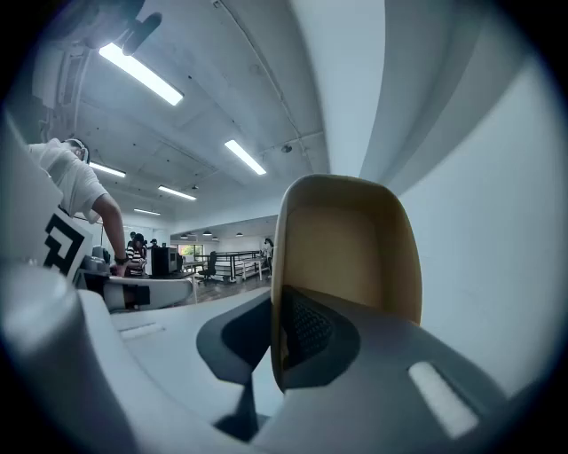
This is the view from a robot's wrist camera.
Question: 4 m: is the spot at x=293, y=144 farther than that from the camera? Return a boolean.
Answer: False

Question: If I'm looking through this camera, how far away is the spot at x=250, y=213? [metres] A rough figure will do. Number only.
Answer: 4.2

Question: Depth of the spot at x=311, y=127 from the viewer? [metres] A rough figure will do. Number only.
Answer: 1.9

